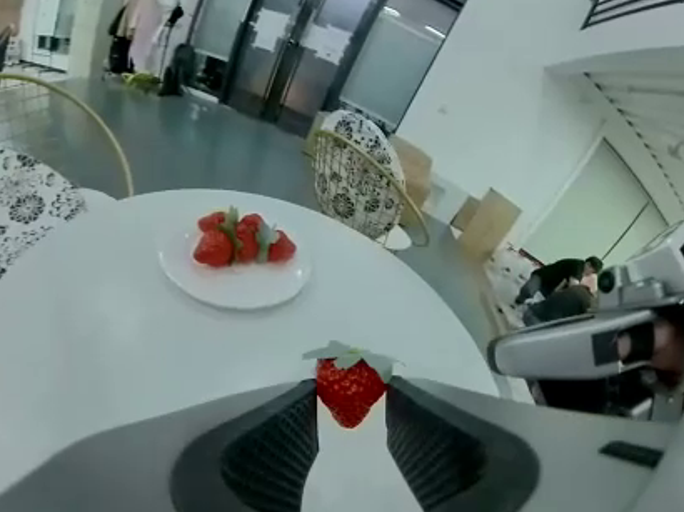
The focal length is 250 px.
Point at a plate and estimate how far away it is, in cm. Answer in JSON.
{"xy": [246, 286], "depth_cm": 20.8}
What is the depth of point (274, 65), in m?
2.932
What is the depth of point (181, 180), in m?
1.668
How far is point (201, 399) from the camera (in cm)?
13.2
